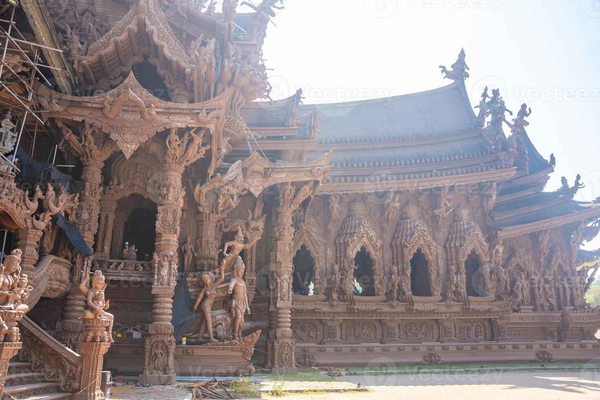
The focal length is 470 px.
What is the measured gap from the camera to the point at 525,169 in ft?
57.9

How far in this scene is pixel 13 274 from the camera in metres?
5.20

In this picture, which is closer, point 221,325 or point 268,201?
point 221,325

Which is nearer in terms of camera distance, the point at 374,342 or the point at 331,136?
the point at 374,342

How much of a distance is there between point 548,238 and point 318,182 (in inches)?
353

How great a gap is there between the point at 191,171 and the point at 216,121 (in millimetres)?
2580

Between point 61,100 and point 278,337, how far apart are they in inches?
292

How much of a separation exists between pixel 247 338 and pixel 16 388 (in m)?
5.02

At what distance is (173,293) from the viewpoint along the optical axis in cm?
952

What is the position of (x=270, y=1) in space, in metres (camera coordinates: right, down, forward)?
(-0.89, -6.05, 14.22)

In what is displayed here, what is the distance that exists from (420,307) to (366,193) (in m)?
4.09

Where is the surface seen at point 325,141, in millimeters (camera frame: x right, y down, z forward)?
(971, -2281, 18078)

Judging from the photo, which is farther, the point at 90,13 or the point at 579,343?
the point at 579,343

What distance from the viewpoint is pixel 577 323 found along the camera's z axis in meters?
15.9

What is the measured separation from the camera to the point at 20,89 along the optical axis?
8.95 meters

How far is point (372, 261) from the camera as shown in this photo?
1548 cm

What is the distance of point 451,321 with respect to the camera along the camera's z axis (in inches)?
594

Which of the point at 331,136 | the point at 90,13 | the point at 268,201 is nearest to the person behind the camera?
the point at 90,13

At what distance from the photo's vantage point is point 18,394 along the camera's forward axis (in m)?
5.90

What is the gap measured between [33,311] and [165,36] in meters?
6.63

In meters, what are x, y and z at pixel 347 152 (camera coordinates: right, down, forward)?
(1.84, -1.84, 18.23)

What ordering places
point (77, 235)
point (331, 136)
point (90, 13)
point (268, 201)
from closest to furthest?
point (77, 235) < point (90, 13) < point (268, 201) < point (331, 136)

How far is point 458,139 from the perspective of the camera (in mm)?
18281
